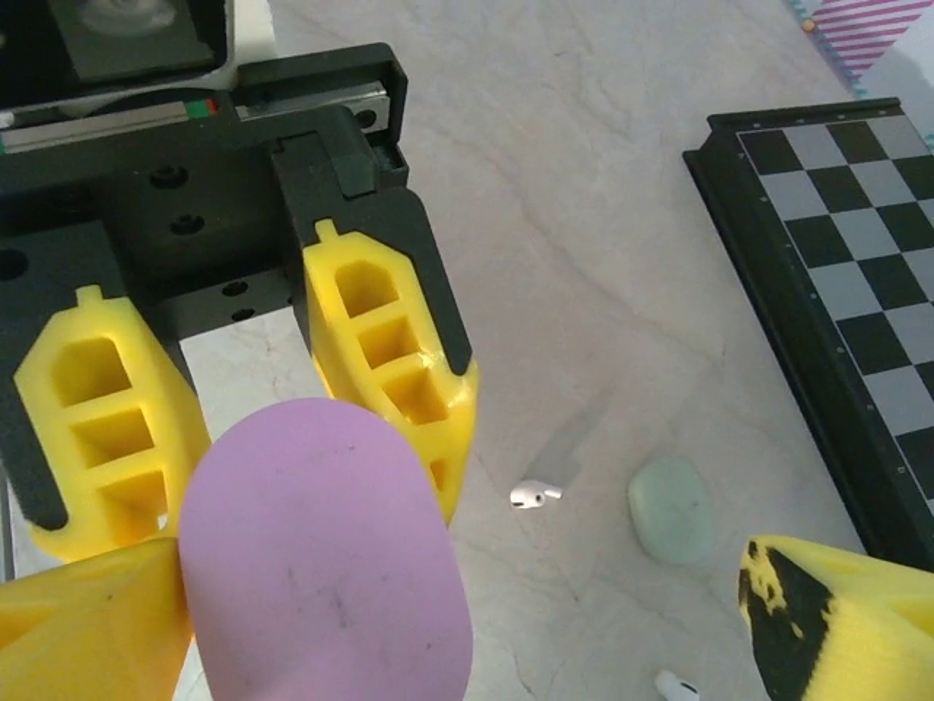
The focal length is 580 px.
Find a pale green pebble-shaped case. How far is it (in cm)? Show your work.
Location: (672, 508)
Edge pixels: (661, 457), (682, 563)
Span in the image = √((682 − 661)² + (563 − 457)²) = 108 px
True span ≈ 6.0 cm
Depth = focal length × true span / span in the image = 580 × 6.0 / 108 = 32.2 cm
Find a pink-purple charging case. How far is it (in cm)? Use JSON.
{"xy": [329, 561], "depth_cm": 8.4}
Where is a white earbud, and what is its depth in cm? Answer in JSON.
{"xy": [539, 495], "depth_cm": 33.6}
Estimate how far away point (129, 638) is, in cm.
7.6
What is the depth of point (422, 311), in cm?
11.2
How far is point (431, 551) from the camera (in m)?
0.087
